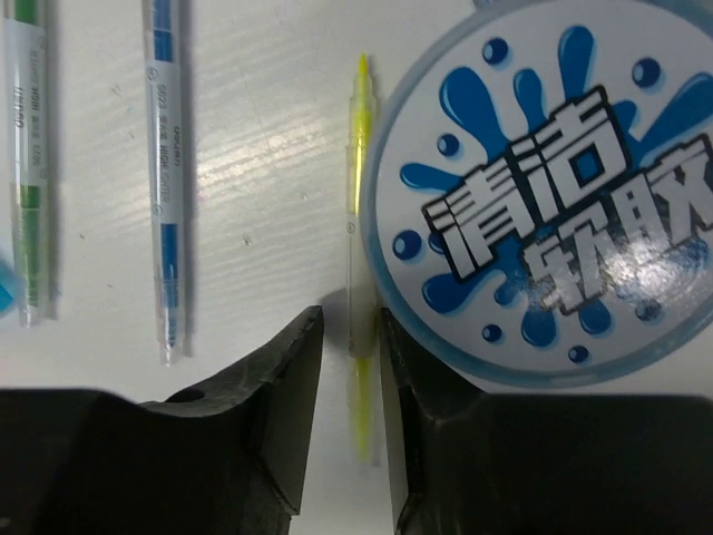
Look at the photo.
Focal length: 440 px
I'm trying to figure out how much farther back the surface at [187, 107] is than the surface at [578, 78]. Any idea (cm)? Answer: It's 7.4 centimetres deeper.
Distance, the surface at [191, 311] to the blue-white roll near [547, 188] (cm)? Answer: Straight line: 13.1 centimetres.
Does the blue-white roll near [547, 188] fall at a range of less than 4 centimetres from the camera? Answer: No.
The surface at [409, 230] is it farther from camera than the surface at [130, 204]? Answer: No.
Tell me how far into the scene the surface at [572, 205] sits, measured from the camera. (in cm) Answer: About 6.7 centimetres from the camera.
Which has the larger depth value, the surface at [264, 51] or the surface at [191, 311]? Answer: The surface at [191, 311], by depth.
